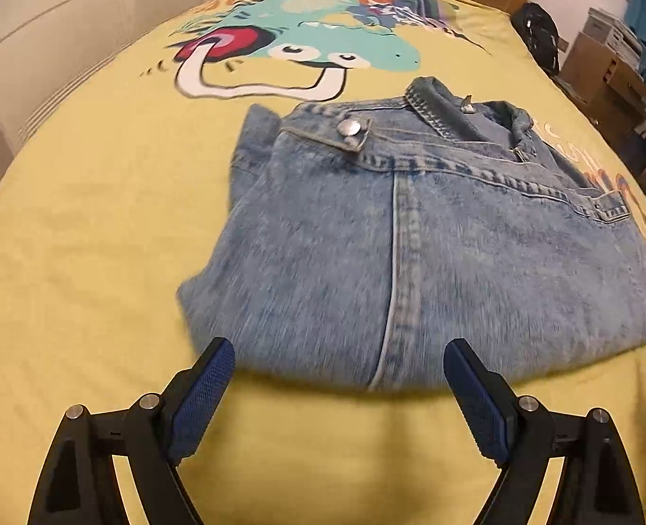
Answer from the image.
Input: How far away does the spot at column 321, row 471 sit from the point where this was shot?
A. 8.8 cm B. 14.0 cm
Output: B
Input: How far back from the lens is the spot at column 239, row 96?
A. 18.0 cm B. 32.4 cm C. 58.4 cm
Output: B
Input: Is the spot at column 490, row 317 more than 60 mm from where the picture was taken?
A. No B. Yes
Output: B
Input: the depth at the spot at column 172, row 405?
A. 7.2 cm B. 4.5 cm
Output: A
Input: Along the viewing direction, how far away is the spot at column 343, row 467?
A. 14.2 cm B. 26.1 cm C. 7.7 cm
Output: A
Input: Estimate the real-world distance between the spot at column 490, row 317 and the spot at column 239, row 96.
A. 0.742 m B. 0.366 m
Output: B
